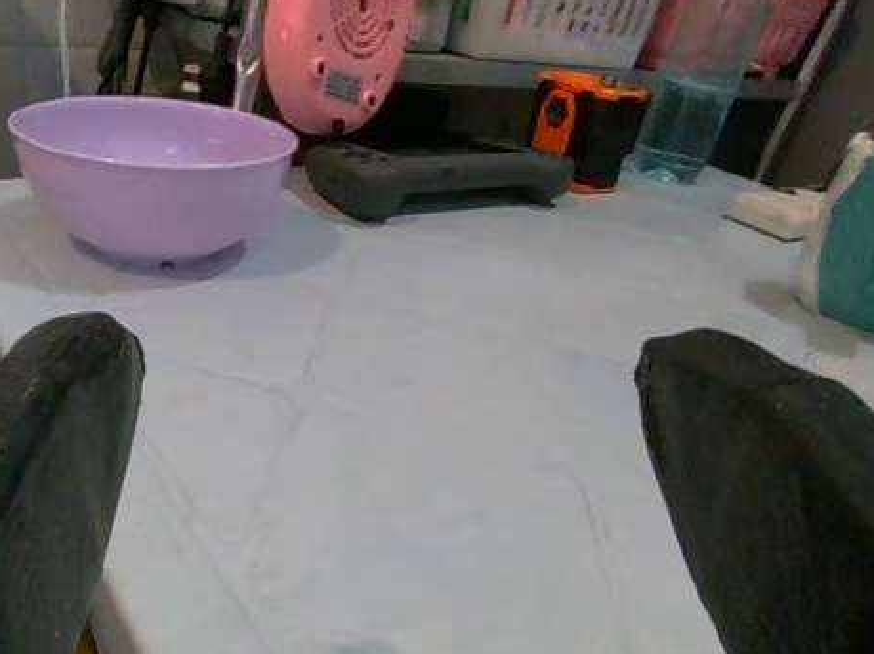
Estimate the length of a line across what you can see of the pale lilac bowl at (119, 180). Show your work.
True span ≈ 12.4 cm
Edges: (27, 180), (281, 180)
Span in pixels = 281 - 27 = 254 px
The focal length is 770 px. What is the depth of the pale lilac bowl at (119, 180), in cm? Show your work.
Distance = focal length × true span / span in pixels = 770 × 12.4 / 254 = 37.6 cm
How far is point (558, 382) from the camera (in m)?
0.35
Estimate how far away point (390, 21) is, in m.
0.55
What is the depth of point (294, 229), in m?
0.48
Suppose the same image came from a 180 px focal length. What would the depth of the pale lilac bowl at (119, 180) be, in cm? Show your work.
Distance = focal length × true span / span in pixels = 180 × 12.4 / 254 = 8.8 cm
